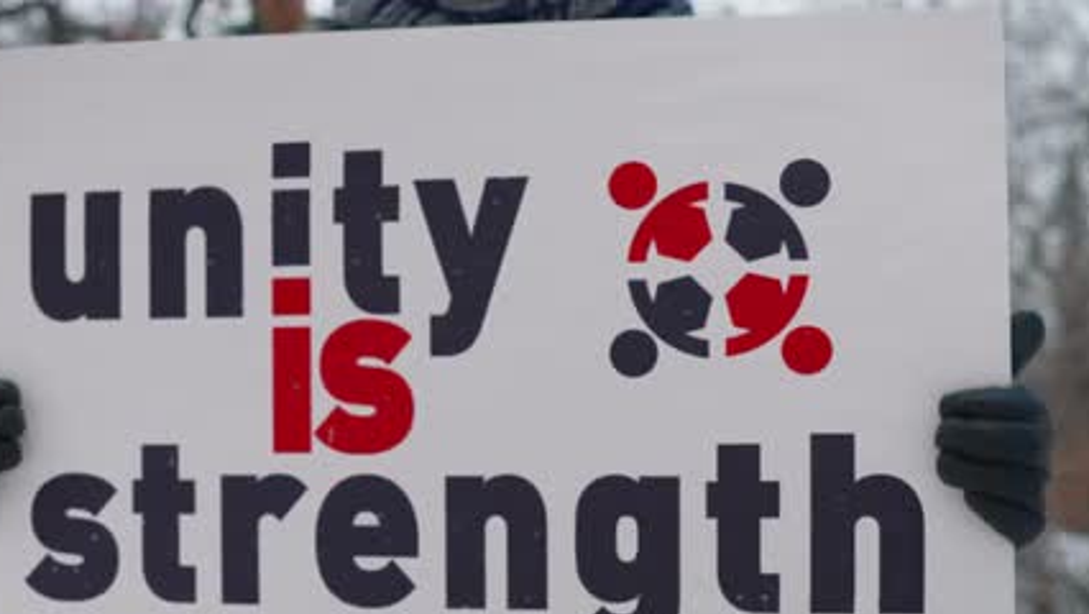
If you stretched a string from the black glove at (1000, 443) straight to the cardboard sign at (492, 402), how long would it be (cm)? 29.4 cm
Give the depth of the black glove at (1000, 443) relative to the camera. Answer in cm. 82.5 cm
